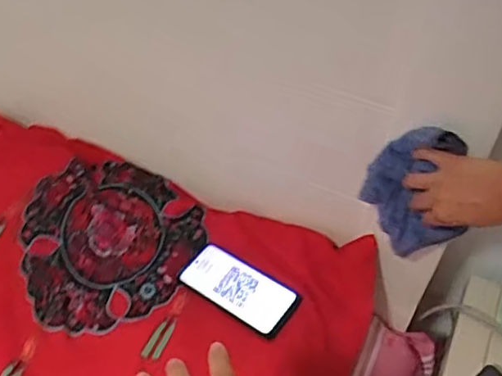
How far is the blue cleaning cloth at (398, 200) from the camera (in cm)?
66.5
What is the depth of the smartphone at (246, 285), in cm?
79.9
